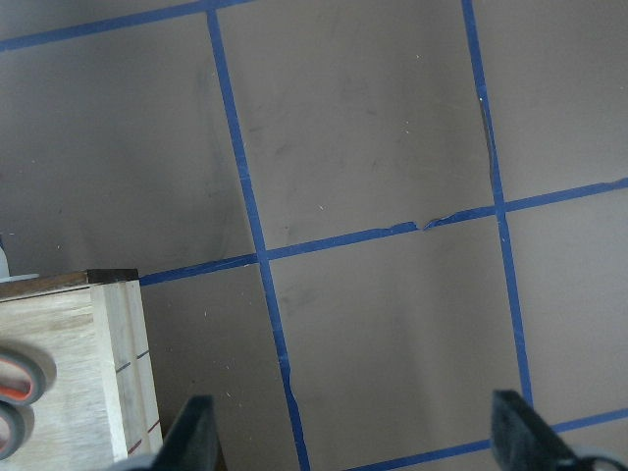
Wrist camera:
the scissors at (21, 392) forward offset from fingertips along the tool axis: 0.158 metres.
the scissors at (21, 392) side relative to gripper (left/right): Left.
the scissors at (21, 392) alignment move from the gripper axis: 0.226 metres left, then 0.072 metres down.
